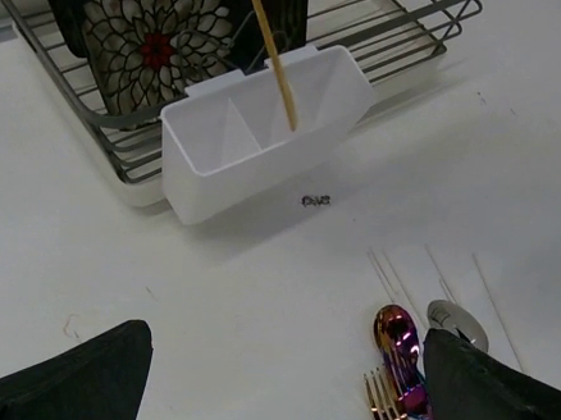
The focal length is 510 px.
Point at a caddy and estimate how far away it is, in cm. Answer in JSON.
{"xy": [215, 174], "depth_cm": 31.2}
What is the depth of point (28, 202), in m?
0.421
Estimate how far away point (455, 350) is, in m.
0.122
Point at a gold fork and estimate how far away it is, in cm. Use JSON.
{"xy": [388, 405], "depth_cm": 39.8}
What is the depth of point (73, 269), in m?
0.403
